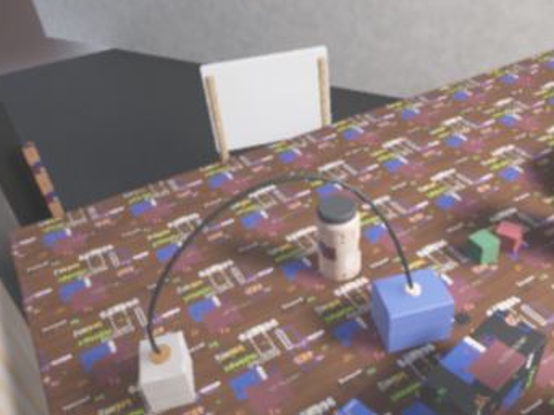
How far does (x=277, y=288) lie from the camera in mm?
816

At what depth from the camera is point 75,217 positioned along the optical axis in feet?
3.376

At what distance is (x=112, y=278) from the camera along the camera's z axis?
877 millimetres

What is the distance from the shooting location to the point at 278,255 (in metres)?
0.876

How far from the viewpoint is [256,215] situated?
3.190ft

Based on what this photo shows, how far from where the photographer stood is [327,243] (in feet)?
2.531

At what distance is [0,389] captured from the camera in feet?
2.398

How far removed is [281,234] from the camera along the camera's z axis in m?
0.919
